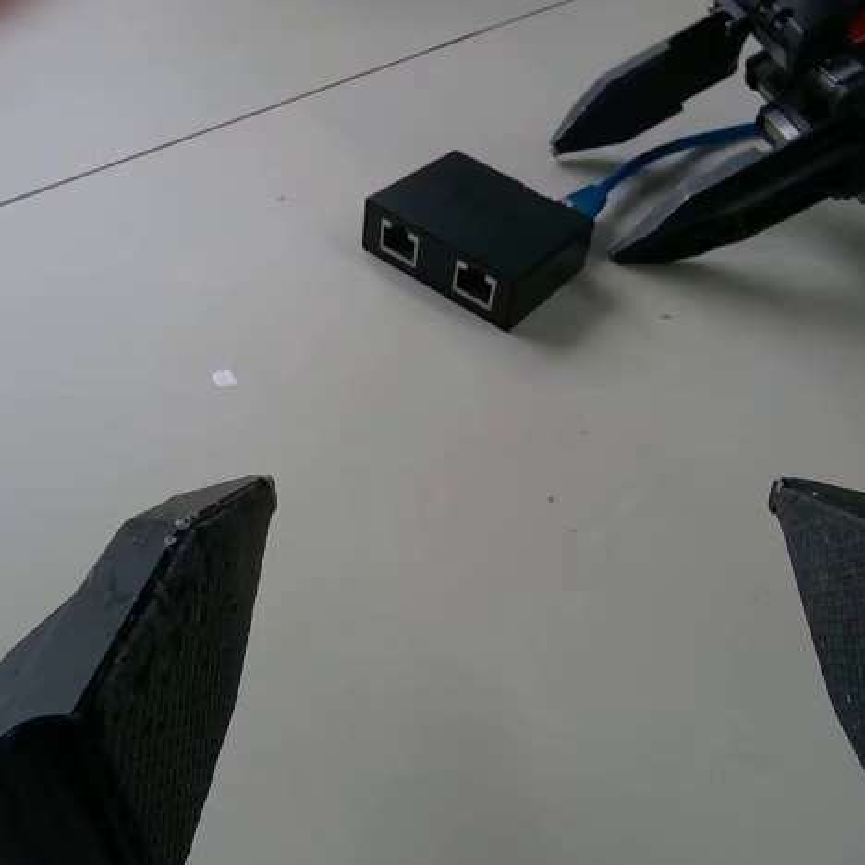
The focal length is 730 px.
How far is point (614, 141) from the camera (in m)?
0.280
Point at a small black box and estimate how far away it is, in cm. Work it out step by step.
Location: (461, 226)
Endpoints: (382, 190), (566, 282)
Apparent span = sqrt((566 - 382)^2 + (282 - 190)^2) = 206 px
Actual span ≈ 6.6 cm
Distance = focal length * actual span / apparent span = 730 * 6.6 / 206 = 23.4 cm
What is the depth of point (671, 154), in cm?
29.3
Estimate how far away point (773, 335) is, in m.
0.236
